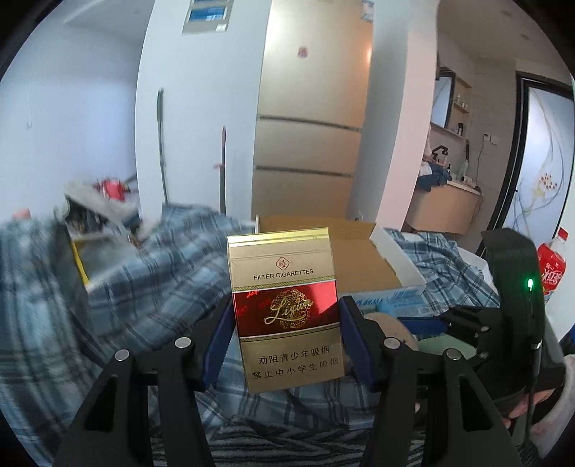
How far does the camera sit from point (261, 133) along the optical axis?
912 mm

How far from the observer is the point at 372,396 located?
168mm

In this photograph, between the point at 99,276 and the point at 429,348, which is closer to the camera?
the point at 429,348

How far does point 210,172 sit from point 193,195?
0.723ft

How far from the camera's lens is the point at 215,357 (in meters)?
0.076

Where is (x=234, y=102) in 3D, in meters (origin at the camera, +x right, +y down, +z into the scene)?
(-0.347, -0.920, 1.214)

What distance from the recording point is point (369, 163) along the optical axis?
1.357 metres

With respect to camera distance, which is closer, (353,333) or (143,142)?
(353,333)

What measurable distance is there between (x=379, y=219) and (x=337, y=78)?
87.2 cm

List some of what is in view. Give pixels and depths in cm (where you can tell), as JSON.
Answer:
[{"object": "plaid blanket", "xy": [151, 273], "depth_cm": 22.4}, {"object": "red drink bottle", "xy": [552, 269]}]

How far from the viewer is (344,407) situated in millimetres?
149

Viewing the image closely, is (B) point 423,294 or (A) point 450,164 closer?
(B) point 423,294

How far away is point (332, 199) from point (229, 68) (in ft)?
3.628

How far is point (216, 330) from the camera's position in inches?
3.30

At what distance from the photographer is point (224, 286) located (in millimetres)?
254

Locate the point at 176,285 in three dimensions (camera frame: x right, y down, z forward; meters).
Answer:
(-0.137, 0.053, 0.246)

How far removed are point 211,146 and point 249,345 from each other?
1.521 metres

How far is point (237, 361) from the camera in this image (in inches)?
6.95
